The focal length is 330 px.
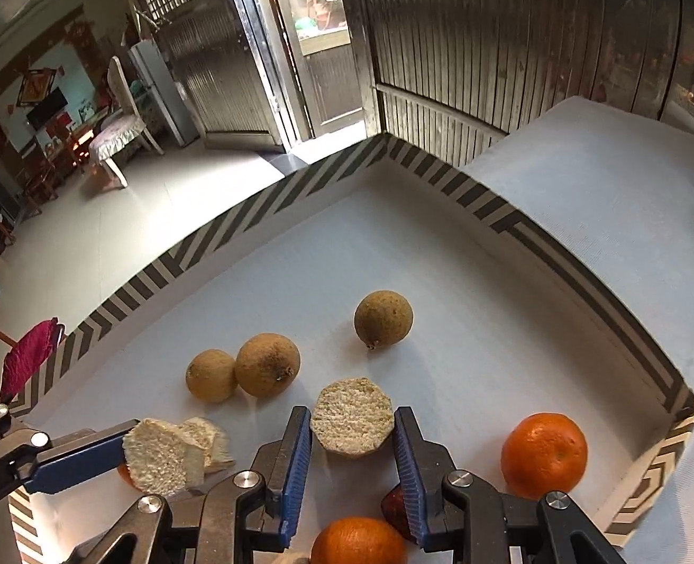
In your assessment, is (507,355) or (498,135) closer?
(507,355)

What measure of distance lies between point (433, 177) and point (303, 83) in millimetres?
1757

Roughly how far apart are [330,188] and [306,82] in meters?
1.743

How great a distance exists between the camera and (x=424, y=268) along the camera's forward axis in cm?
16.5

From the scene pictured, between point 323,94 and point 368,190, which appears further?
point 323,94

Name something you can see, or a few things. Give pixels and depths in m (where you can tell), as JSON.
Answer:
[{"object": "white-covered table", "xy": [608, 170]}, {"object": "dark red fruit", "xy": [396, 507], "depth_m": 0.090}]

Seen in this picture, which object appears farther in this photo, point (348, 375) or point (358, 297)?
point (358, 297)

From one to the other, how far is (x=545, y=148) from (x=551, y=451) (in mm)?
251

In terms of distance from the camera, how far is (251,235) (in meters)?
0.183

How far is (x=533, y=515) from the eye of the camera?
0.188 feet

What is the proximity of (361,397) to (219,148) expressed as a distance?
2.341m

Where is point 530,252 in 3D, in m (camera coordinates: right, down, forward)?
(0.087, -0.017, 0.138)

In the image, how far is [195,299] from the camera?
7.02 inches

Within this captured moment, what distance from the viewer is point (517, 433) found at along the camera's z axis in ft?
0.312

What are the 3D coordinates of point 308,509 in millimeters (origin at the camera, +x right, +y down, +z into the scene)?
(-16, 89, 106)

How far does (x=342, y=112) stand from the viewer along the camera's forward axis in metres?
1.822

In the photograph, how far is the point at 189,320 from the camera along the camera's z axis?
0.559 ft

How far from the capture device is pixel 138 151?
2.502 metres
